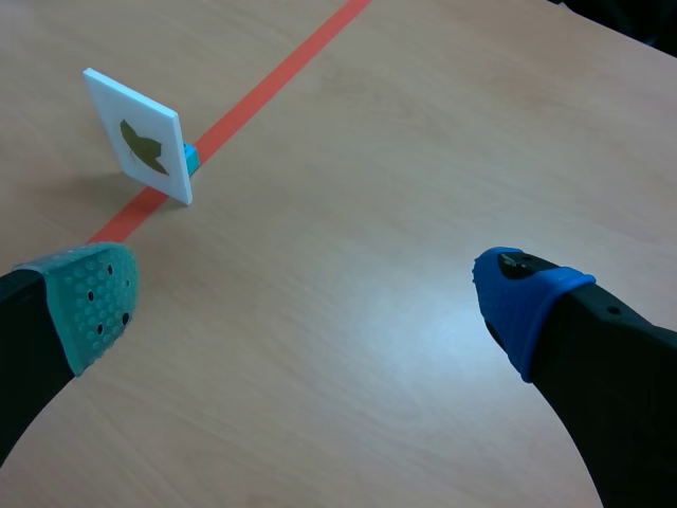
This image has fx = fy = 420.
Question: Camera-wise, the spot at pixel x=598, y=356 or the spot at pixel x=333, y=461, which is closer?
(A) the spot at pixel x=333, y=461
(B) the spot at pixel x=598, y=356
Answer: (B)

Question: Where along the depth axis is the spot at pixel x=298, y=143, counting from the camera?
(A) 36.9 cm
(B) 25.9 cm
Answer: (A)

Question: Is the spot at pixel x=380, y=126 nearer the camera than the spot at pixel x=75, y=196 is?
(A) No
(B) Yes
Answer: (A)

Question: What depth does the camera see the spot at pixel x=520, y=455 at?
(A) 27.4 cm
(B) 55.4 cm
Answer: (A)

Question: i need the depth for the spot at pixel x=272, y=370
(A) 6.5 cm
(B) 17.1 cm
(C) 10.5 cm
(D) 27.9 cm
Answer: (D)

Question: How far apart are the spot at pixel x=333, y=461 and the spot at pixel x=298, y=143 in real space, point to point?
(A) 66.3 cm
(B) 16.0 cm
(C) 41.2 cm
(D) 25.6 cm
Answer: (D)

